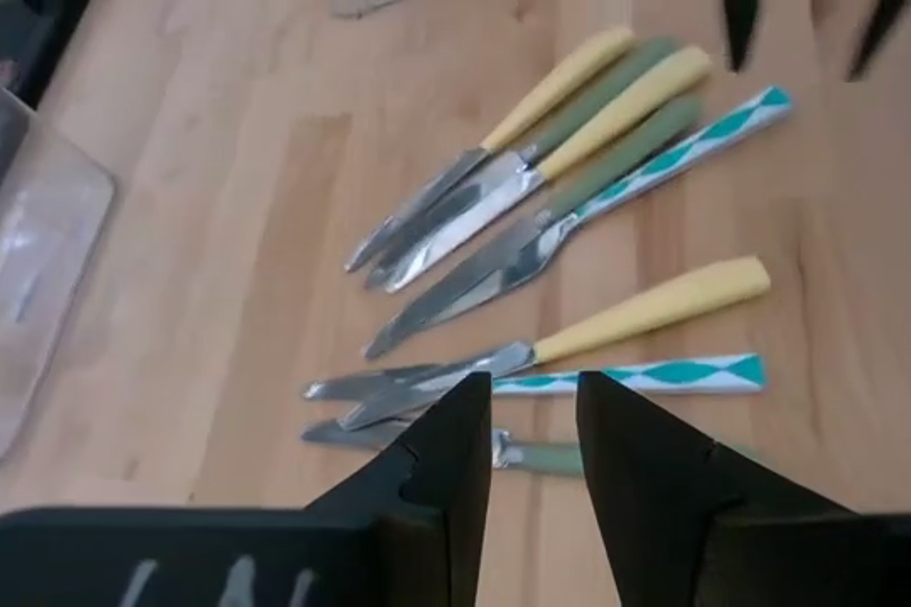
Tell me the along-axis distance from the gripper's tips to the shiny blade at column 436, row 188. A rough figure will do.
roughly 23 cm
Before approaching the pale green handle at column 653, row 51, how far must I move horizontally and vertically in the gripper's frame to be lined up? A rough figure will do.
9 cm to the right; 9 cm up
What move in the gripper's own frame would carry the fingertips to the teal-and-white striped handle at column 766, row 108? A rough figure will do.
13 cm to the right; 6 cm up; 20 cm forward
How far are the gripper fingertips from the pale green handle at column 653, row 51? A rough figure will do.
roughly 27 cm
